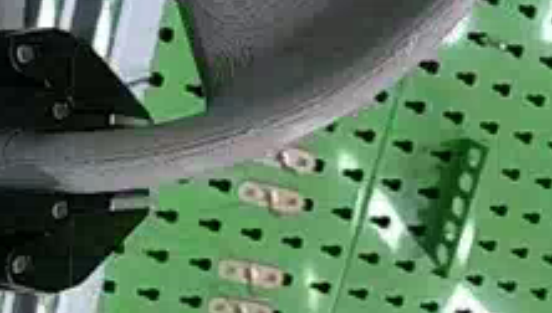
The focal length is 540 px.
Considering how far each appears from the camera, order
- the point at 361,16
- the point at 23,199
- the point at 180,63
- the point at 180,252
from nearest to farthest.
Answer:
1. the point at 23,199
2. the point at 361,16
3. the point at 180,63
4. the point at 180,252

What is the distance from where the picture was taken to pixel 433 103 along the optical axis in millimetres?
633

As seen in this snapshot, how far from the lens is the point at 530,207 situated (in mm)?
663

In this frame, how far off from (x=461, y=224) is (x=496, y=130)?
0.455ft

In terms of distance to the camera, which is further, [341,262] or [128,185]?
[341,262]

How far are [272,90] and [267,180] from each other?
1.676 feet

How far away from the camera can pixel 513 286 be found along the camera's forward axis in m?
0.70

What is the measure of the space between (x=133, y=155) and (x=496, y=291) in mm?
673

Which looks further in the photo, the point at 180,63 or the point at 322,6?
the point at 180,63

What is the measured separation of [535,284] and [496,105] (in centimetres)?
25.8

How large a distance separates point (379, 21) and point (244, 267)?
1.826 feet

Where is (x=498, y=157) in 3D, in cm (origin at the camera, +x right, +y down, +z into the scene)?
(28.3, 0.1, 65.0)

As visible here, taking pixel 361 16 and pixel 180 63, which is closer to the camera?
pixel 361 16

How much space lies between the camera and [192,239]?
2.154 feet

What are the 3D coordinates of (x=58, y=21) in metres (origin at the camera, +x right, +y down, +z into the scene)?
(-0.169, -0.107, 0.457)

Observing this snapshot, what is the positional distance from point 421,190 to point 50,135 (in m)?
0.59

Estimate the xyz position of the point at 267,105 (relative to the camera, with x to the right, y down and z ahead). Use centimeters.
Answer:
(-0.2, -1.2, 13.1)

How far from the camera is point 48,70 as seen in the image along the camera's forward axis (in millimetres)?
123

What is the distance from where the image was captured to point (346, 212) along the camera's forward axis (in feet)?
2.20

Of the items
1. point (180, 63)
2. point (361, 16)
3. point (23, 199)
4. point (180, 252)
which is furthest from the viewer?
point (180, 252)

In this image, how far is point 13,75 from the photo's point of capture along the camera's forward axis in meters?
0.12

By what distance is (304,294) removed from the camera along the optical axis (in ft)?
2.21

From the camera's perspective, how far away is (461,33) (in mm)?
618
